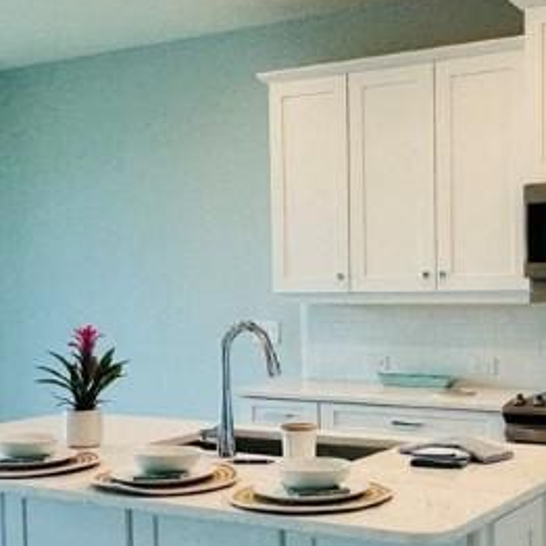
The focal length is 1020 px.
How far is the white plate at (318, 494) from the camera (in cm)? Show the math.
Edges: (244, 494), (374, 494)
True span ≈ 29.1 cm
Span in the image = 374 - 244 = 130 px
Distance = focal length * true span / span in the image = 1020 * 29.1 / 130 = 228.3 cm
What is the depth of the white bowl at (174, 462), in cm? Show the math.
Edges: (132, 463), (208, 463)
True span ≈ 18.9 cm
Span in the image = 208 - 132 = 76 px
Distance = focal length * true span / span in the image = 1020 * 18.9 / 76 = 253.7 cm
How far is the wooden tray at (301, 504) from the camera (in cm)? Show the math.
Edges: (232, 504), (391, 499)
True span ≈ 35.0 cm
Span in the image = sqrt((391 - 232)^2 + (504 - 499)^2) = 159 px
Distance = focal length * true span / span in the image = 1020 * 35.0 / 159 = 224.5 cm
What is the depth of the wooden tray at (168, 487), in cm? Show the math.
Edges: (93, 488), (237, 477)
True span ≈ 34.9 cm
Span in the image = sqrt((237 - 93)^2 + (488 - 477)^2) = 144 px
Distance = focal length * true span / span in the image = 1020 * 34.9 / 144 = 247.2 cm
